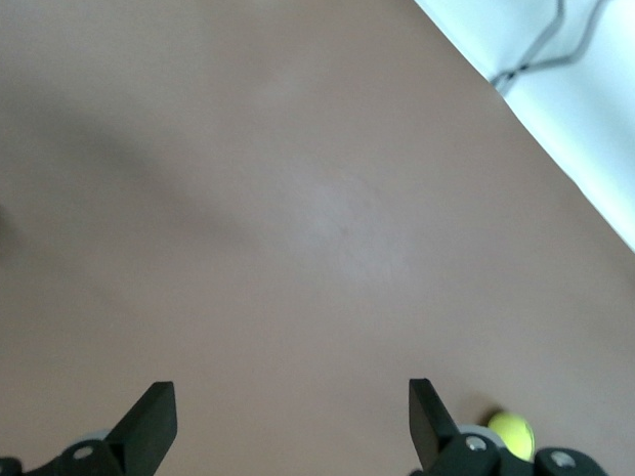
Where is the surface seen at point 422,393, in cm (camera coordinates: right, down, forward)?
(3.6, 5.3, 13.4)

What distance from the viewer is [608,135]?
550 mm

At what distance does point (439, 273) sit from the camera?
1.870ft

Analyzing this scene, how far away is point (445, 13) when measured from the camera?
0.519 metres

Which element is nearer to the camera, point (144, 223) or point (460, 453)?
point (460, 453)

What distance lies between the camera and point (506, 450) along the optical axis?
0.345 ft

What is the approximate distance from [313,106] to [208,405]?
0.420 metres

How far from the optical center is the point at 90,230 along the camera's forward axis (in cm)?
47.3

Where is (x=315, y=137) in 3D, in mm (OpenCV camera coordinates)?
(-2, -128, 506)

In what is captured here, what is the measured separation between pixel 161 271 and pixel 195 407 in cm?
19.3

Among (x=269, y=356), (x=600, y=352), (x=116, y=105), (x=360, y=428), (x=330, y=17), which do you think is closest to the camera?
(x=116, y=105)

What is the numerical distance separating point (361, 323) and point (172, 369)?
0.260m

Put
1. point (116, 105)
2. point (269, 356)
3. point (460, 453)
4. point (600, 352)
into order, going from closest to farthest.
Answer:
point (460, 453) → point (116, 105) → point (269, 356) → point (600, 352)

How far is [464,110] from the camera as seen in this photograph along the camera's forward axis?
1.771 ft

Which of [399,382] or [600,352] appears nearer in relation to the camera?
[399,382]

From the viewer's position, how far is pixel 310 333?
547mm

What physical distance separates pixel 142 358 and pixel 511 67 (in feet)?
2.065

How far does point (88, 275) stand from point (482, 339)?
55.6 cm

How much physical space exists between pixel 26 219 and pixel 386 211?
0.440m

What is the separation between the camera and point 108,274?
0.484 metres

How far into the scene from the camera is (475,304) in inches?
23.20

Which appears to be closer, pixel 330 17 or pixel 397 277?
pixel 330 17

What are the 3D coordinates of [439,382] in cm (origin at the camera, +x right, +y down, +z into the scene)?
(18.6, 22.0, 59.9)
